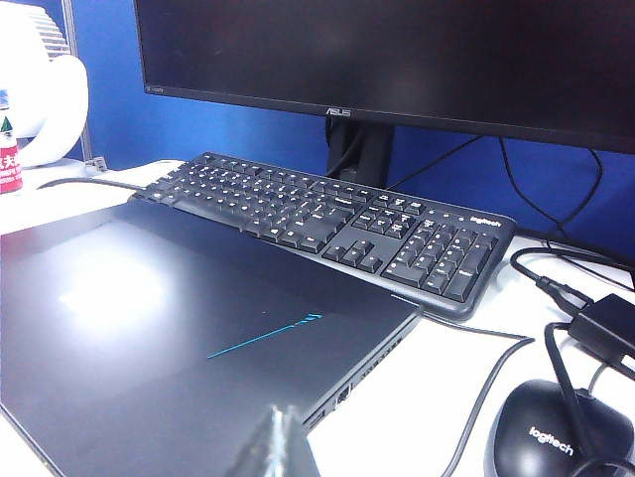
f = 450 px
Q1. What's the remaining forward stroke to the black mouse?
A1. Approx. 0.077 m

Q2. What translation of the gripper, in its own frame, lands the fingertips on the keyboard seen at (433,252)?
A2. 0.105 m right; 0.151 m down; 0.291 m forward

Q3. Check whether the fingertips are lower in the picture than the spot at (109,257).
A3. Yes

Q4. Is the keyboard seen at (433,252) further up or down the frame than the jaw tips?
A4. Up

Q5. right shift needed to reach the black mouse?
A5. Yes

